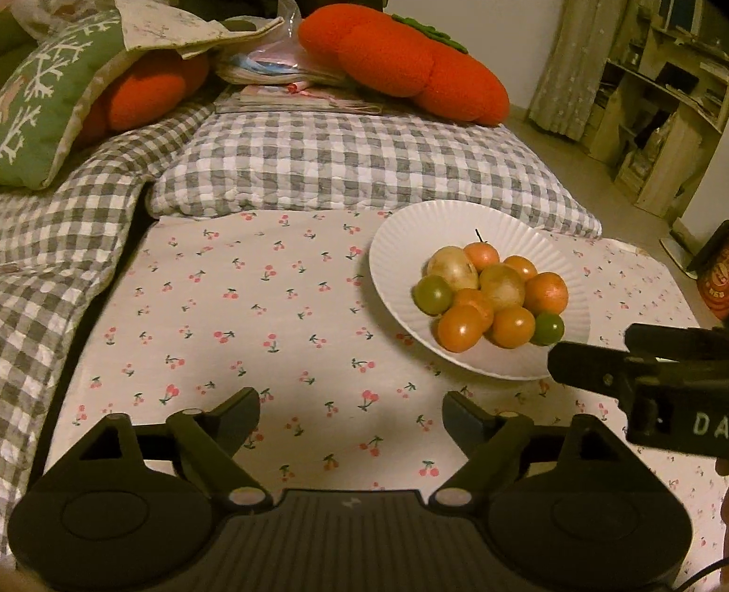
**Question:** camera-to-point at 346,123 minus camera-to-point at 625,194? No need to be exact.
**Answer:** -1.09 metres

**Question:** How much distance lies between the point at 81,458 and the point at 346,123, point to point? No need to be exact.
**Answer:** 0.44 metres

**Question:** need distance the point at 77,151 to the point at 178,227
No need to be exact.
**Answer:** 0.24 metres

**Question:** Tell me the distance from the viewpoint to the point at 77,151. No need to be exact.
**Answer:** 0.34 metres

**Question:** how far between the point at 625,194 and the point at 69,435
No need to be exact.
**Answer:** 2.26 metres

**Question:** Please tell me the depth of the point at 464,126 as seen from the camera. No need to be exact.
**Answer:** 0.47 metres

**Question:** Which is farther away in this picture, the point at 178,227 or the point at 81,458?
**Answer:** the point at 178,227

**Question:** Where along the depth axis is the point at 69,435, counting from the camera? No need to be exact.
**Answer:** 0.18 metres

